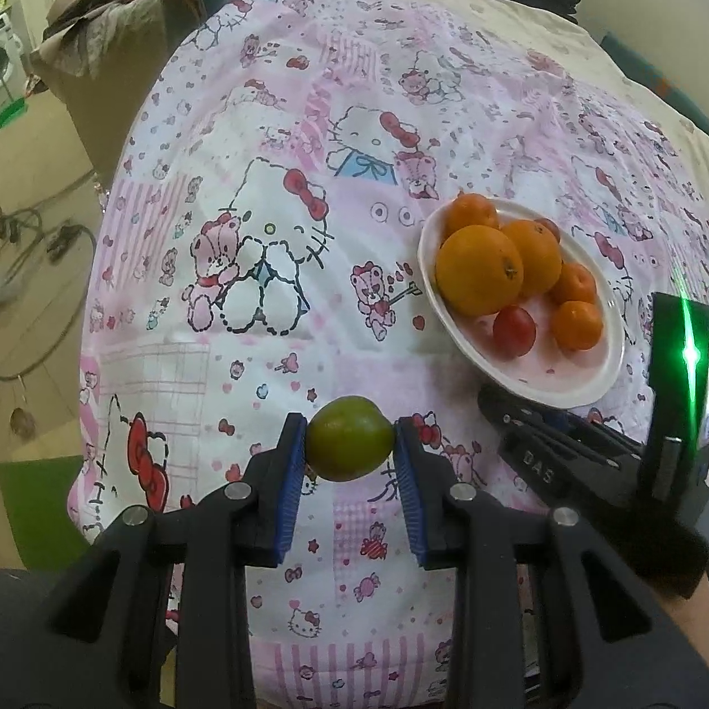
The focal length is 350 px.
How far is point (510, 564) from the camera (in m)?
0.052
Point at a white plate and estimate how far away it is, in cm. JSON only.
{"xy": [558, 379], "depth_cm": 22.7}
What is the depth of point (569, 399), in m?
0.200
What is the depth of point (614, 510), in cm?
8.4
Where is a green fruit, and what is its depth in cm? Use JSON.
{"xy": [347, 437], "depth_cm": 11.3}
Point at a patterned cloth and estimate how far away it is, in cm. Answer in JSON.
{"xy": [294, 145], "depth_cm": 25.4}
